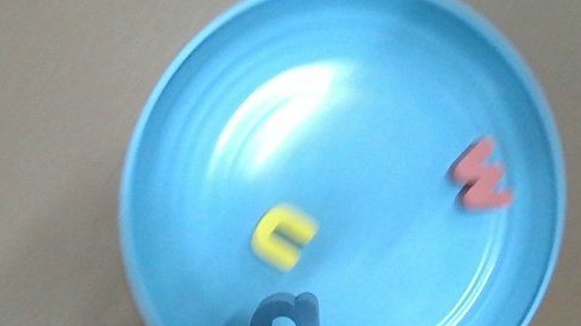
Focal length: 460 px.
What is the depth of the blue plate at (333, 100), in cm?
20.4
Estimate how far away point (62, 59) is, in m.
0.189
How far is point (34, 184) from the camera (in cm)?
19.0
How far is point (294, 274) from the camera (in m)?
0.212
